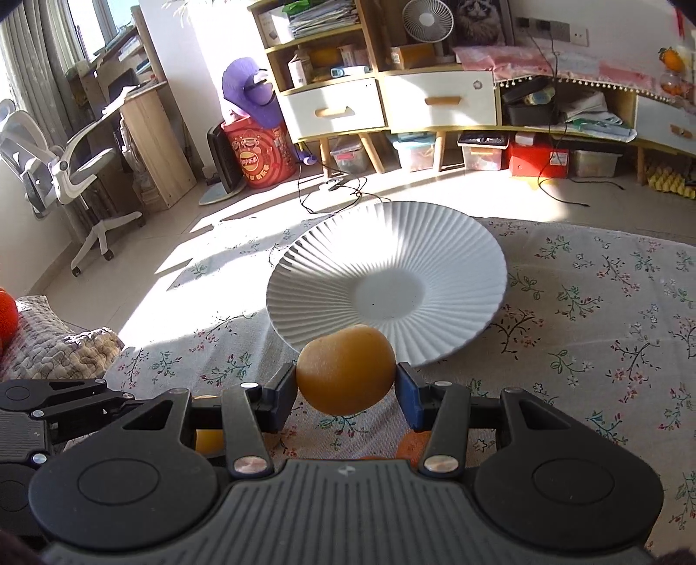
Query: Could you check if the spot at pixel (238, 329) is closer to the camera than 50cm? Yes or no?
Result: yes
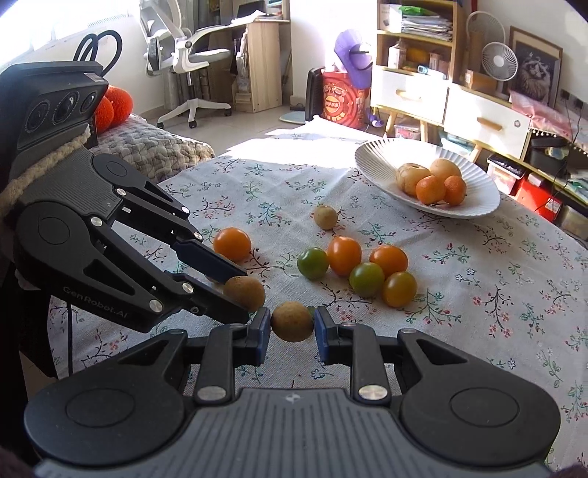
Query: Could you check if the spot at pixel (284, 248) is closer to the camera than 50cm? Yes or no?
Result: yes
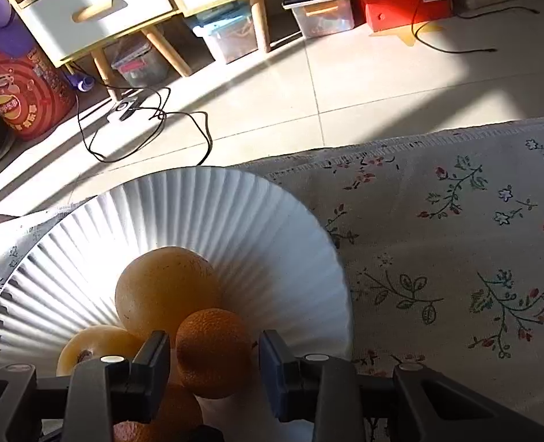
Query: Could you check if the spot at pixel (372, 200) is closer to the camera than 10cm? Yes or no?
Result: no
